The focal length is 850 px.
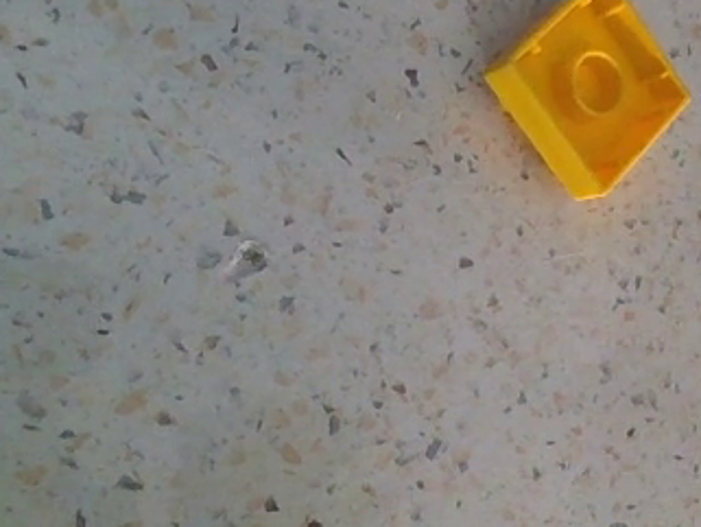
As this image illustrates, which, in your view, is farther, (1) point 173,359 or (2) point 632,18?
(2) point 632,18

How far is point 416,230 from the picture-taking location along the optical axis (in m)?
0.157

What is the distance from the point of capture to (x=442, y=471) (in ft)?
0.510

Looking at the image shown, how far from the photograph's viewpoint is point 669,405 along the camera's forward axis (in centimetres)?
17.6

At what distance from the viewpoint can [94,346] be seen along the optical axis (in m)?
0.136

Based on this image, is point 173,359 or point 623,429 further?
point 623,429

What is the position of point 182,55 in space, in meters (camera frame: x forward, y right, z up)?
(0.144, -0.026, 0.033)

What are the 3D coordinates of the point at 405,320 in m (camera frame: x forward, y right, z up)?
(0.155, 0.010, -0.010)

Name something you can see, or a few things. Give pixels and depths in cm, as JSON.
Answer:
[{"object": "yellow lego", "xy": [588, 86], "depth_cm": 15.7}]

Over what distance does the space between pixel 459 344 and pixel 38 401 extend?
2.81 inches

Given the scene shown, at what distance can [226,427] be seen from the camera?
142 millimetres

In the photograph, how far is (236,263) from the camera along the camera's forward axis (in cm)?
14.5

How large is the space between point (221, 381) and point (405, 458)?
0.036m

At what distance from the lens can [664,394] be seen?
0.577ft

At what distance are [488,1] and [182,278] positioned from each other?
3.12 inches

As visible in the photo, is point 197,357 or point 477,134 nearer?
point 197,357

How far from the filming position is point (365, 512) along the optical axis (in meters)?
0.150

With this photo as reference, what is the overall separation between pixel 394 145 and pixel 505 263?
1.23 inches
